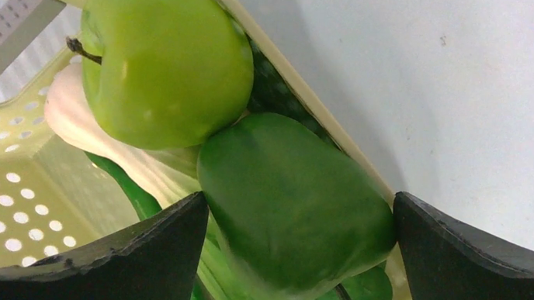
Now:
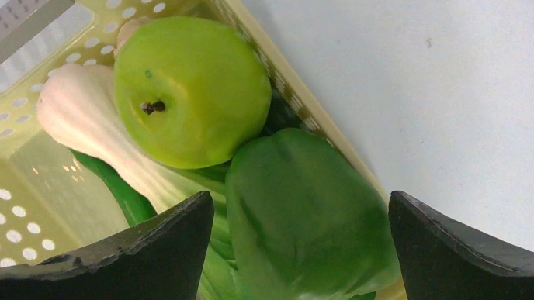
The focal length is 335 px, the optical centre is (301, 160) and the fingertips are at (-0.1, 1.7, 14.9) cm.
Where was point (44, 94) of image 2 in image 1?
[50, 96]
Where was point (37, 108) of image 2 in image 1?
[45, 109]
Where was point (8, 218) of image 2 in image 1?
[31, 217]
